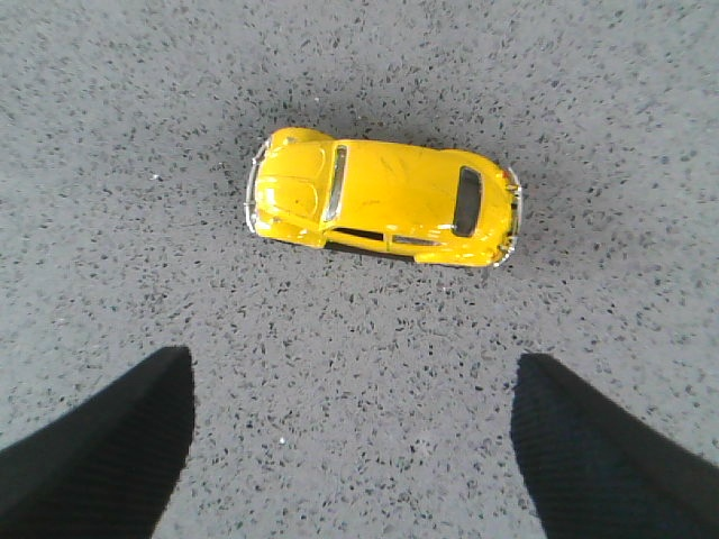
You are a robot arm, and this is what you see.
Say how far pixel (456,473) is from pixel (328,170). Answer in mm.
Around 132 millimeters
From the camera, how far is pixel (282,414) (mm)?
Around 234 millimeters
Which sits closer to the camera, pixel (92,92) or pixel (709,372), in this frame?
Pixel (709,372)
How far into the scene is pixel (328,170), counting from the camera (mm)?
Around 212 millimeters
What depth does the camera see pixel (362,279) at (mm)?
Around 238 millimeters
